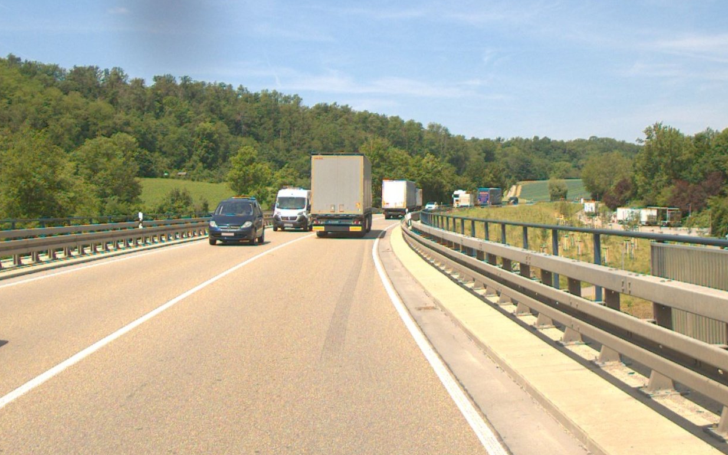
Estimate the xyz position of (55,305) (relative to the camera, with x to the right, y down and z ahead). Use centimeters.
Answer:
(-465, 112, 1427)

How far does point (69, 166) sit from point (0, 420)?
7170cm

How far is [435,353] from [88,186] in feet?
233

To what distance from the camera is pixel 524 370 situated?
27.7 ft

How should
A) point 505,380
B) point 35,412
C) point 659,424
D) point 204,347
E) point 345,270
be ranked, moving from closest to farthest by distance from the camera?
1. point 659,424
2. point 35,412
3. point 505,380
4. point 204,347
5. point 345,270

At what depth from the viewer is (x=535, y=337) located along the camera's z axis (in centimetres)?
1025

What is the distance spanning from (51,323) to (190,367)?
13.5 feet

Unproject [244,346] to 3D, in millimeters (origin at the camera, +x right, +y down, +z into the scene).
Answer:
(-1280, 1217, 10196)

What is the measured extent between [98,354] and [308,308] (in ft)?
16.5

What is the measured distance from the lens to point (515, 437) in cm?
630

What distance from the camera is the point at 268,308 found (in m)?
14.0

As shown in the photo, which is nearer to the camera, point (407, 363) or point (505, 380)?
point (505, 380)

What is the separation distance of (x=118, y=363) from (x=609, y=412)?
465 centimetres

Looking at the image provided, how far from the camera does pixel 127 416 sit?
6.78 metres

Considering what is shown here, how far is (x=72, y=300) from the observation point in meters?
15.0

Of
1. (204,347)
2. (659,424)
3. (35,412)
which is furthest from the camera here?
(204,347)

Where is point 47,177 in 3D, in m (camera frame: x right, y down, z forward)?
(-25.12, -3.73, 74.97)

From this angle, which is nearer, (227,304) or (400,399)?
(400,399)

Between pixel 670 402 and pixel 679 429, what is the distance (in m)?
0.85

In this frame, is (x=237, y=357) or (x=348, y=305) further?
(x=348, y=305)

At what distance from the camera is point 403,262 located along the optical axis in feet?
83.7

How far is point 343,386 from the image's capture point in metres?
8.12

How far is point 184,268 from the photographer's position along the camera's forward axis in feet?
73.4
